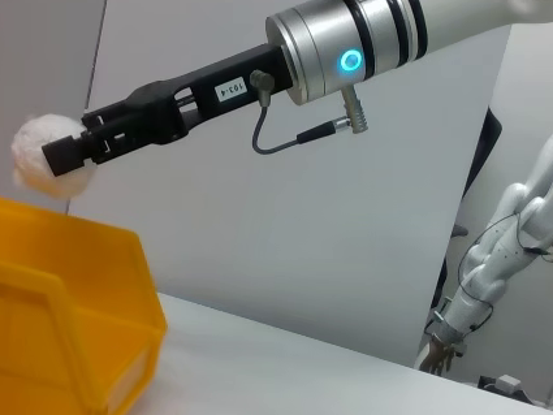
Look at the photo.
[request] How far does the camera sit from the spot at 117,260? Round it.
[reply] 2 feet or so.
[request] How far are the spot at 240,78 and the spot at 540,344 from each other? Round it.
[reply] Approximately 7 feet.
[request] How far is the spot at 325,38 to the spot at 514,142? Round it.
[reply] ~7 feet
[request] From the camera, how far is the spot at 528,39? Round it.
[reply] 8 feet from the camera.
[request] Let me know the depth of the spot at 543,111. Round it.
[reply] Roughly 8 feet from the viewpoint.
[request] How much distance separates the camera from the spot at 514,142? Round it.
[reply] Close to 8 feet.
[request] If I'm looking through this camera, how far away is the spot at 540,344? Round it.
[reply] 8 feet or so.
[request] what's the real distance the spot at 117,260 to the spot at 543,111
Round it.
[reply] Best guess: 7 feet.
